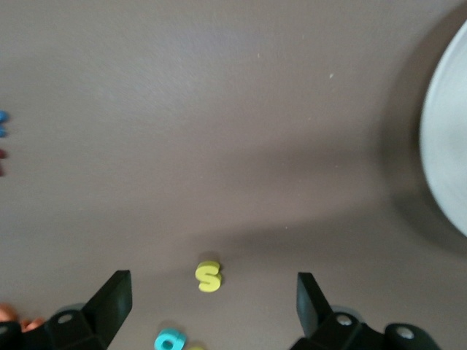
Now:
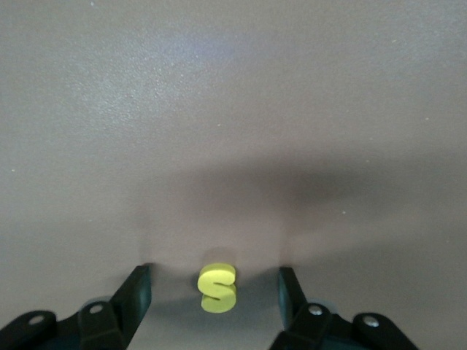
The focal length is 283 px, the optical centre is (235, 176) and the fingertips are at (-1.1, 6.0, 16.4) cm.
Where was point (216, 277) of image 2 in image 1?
[206, 270]
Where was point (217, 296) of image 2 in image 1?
[207, 281]
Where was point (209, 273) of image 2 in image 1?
[202, 267]
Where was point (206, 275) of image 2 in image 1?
[200, 269]
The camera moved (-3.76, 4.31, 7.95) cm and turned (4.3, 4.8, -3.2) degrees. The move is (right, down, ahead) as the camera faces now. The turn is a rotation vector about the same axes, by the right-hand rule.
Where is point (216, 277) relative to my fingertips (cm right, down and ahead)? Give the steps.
Match in image 1: (206, 270)
Lens distortion: small
With the camera's turn undone = (206, 270) rotated by (-4.3, -4.8, 3.2) degrees = (175, 293)
Disparity in x = 175 − 216 = -41 px
Pixels from centre = 175 − 235 = -60 px
Depth = (focal length × move right − pixels from centre × move ahead) / disparity = (283 × (-3.76) − (-60) × 7.95) / (-41) = (-1064.08 − (-477)) / (-41) = -587.08 / (-41) = 14.3 cm
Right of the camera = (x − centre x) × depth / focal length = (216 − 235) × 14.3 / 283 = -1.0 cm
Down from the camera = (y − centre y) × depth / focal length = (277 − 176) × 14.3 / 283 = 5.1 cm
Offset = (right, down, depth) − fingertips = (-1.0, 5.1, 14.3) − (-1.1, 6.0, 16.4) = (0.1, -0.9, -2.1) cm
If I closed now, would that point be between the fingertips? maybe
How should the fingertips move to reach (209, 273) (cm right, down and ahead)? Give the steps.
Match in image 1: (202, 267)
Lens distortion: small
With the camera's turn undone = (202, 267) rotated by (-4.3, -4.8, 3.2) degrees = (171, 290)
Disparity in x = 171 − 209 = -38 px
Pixels from centre = 171 − 235 = -64 px
Depth = (focal length × move right − pixels from centre × move ahead) / disparity = (283 × (-3.76) − (-64) × 7.95) / (-38) = (-1064.08 − (-508.8)) / (-38) = -555.28 / (-38) = 14.6 cm
Right of the camera = (x − centre x) × depth / focal length = (209 − 235) × 14.6 / 283 = -1.3 cm
Down from the camera = (y − centre y) × depth / focal length = (273 − 176) × 14.6 / 283 = 5.0 cm
Offset = (right, down, depth) − fingertips = (-1.3, 5.0, 14.6) − (-1.1, 6.0, 16.4) = (-0.2, -1.0, -1.8) cm
If I closed now, would that point be between the fingertips? maybe
